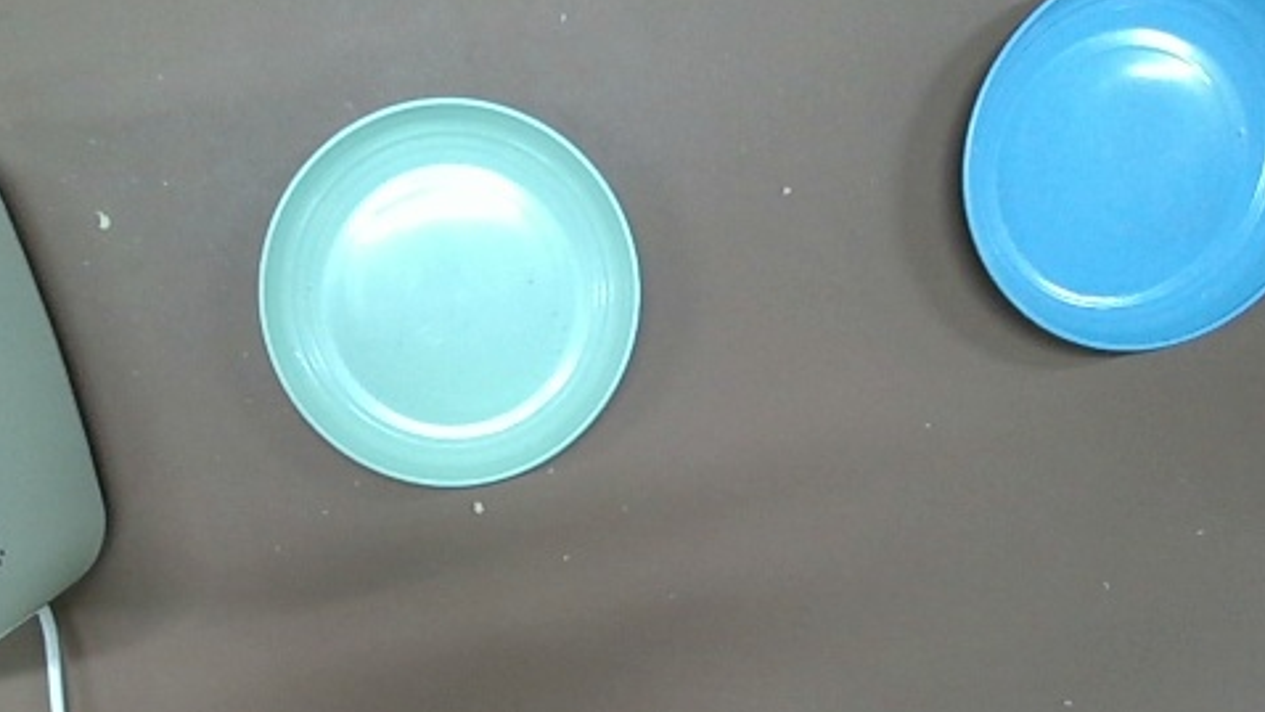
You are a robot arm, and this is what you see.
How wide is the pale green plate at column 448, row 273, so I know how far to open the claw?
~19.8 cm
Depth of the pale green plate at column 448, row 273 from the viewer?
~54.9 cm
